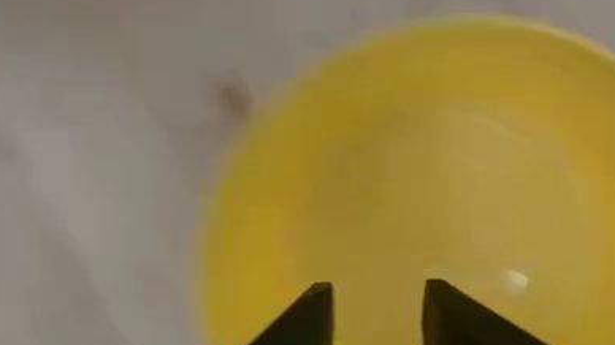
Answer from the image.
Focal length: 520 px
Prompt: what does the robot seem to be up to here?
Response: it looks like the gripper is moving in on or handling the round dish.

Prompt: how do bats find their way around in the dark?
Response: most of them use echolocation, making calls and listening for the echoes.

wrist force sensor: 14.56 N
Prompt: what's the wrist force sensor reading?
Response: 14.56 N

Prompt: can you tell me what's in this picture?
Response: a blurry close-up of a round yellow dish on a pale, greyish surface, with two dark gripper fingers at the bottom edge.

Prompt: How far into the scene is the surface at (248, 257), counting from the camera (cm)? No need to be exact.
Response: 15 cm

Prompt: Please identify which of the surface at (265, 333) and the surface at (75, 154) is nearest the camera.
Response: the surface at (265, 333)

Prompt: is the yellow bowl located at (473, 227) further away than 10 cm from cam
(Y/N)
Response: Y

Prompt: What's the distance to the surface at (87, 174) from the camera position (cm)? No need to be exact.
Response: 16 cm

